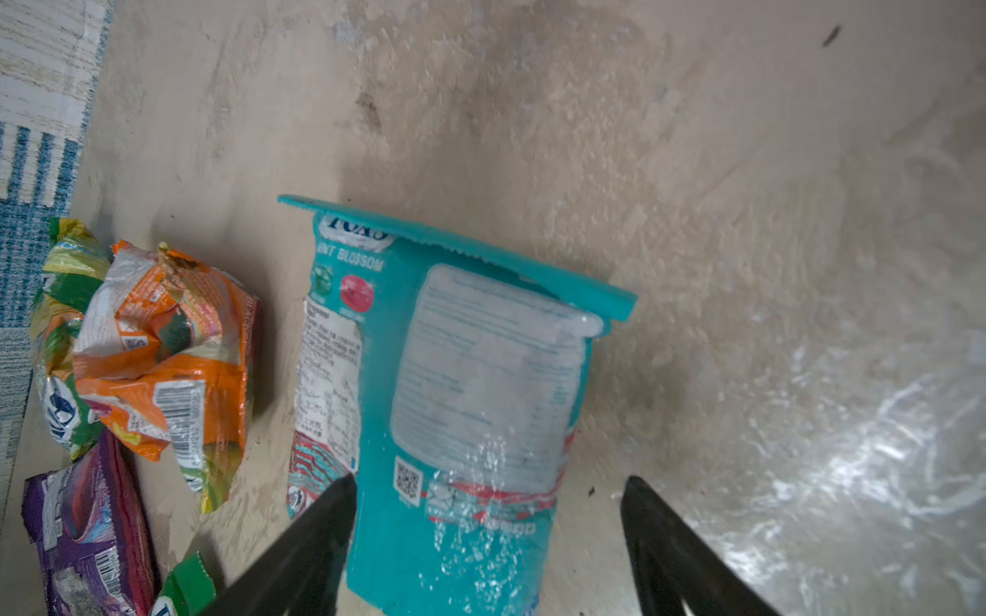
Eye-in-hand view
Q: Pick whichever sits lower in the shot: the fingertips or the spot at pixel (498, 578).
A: In the shot, the spot at pixel (498, 578) appears lower than the fingertips.
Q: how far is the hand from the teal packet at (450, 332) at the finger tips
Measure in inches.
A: 1.8 inches from the fingertips.
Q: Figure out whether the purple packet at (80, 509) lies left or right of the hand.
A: left
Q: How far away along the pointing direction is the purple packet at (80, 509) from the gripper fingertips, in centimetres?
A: Around 10.5 centimetres to go.
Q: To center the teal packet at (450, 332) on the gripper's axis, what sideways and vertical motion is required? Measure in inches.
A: Move 0.4 inches to the left and 1.3 inches up.
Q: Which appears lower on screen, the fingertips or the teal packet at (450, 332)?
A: In the camera image, the fingertips appear lower than the teal packet at (450, 332).
